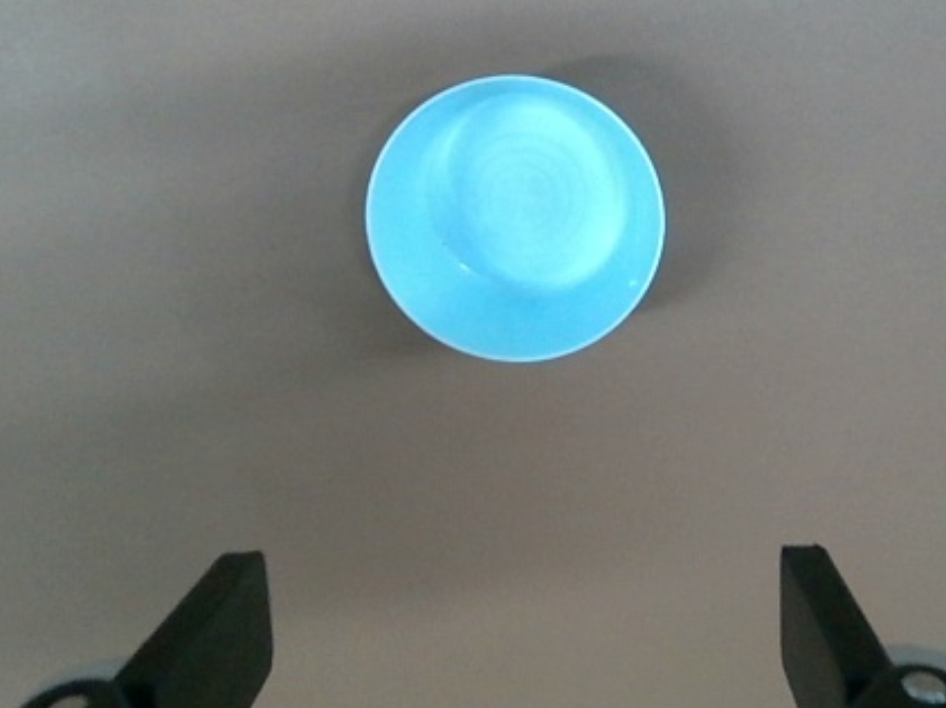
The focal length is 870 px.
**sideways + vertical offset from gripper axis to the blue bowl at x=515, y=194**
1.7 centimeters to the left; 5.7 centimeters up.

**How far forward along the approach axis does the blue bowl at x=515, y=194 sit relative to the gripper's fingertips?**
23.6 centimeters.

